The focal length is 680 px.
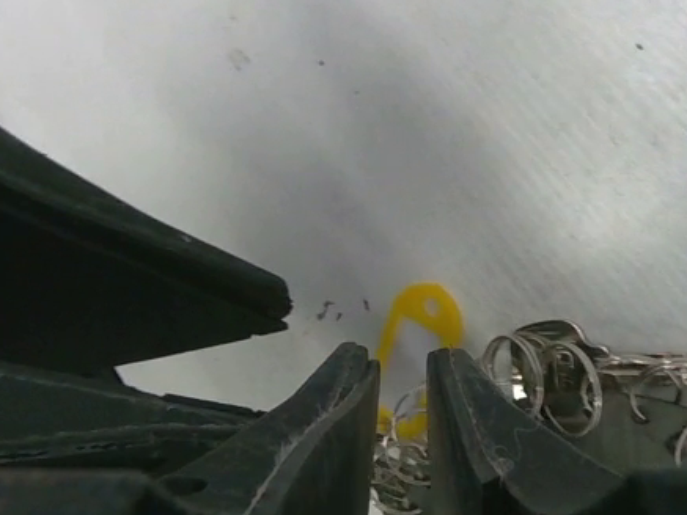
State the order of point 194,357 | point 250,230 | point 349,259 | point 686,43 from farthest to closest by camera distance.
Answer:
point 194,357, point 250,230, point 349,259, point 686,43

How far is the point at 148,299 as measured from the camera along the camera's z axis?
0.16 meters

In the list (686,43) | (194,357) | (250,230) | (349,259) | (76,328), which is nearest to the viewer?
(686,43)

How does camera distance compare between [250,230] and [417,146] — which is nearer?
[417,146]

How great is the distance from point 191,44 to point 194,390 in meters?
0.12

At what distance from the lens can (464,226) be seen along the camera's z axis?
0.18 metres

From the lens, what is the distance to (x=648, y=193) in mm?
149

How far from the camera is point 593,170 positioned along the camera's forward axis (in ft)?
0.51

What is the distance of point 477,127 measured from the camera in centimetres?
17.3

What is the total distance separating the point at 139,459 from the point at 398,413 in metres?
0.10

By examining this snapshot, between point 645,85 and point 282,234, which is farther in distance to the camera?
point 282,234

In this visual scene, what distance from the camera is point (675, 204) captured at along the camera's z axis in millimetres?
146

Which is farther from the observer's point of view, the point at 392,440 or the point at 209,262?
the point at 392,440

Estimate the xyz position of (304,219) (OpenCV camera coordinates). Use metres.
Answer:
(-0.011, -0.012, 0.213)

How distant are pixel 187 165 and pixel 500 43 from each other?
0.398 ft

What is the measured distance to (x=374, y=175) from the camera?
7.65 inches

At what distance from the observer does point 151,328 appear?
0.17 m

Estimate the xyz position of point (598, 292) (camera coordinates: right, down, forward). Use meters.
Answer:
(0.062, 0.009, 0.160)

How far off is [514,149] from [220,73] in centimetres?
10.5

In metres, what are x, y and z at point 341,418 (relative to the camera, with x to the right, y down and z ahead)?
(0.000, 0.025, 0.106)

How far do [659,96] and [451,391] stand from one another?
8.5 centimetres

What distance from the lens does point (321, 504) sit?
3.85 inches

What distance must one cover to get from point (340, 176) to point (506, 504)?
0.15m
